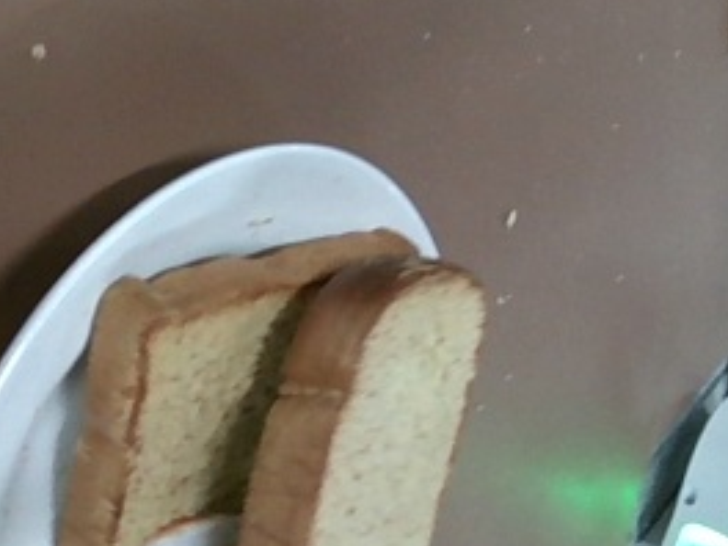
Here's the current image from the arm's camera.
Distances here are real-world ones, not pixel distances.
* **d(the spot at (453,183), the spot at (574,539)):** 0.306 meters.
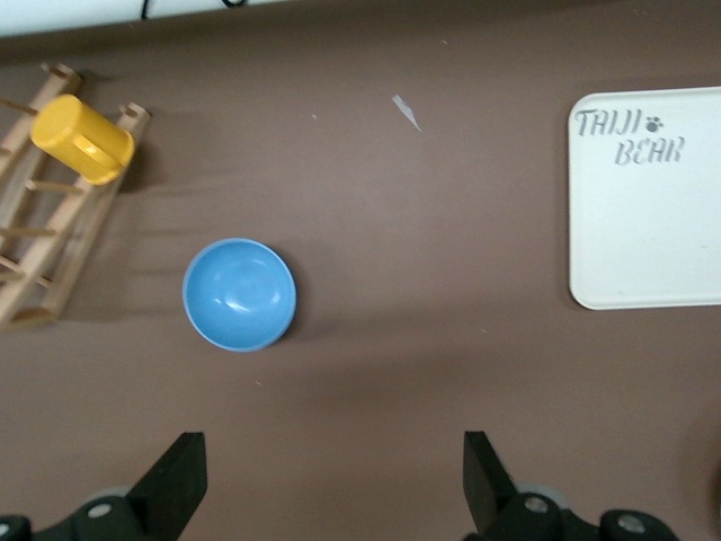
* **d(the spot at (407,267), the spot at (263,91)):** 0.283 meters.
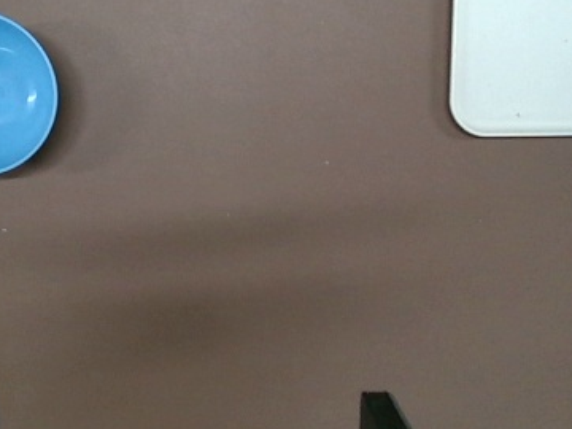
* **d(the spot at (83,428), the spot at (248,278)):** 0.215 meters.
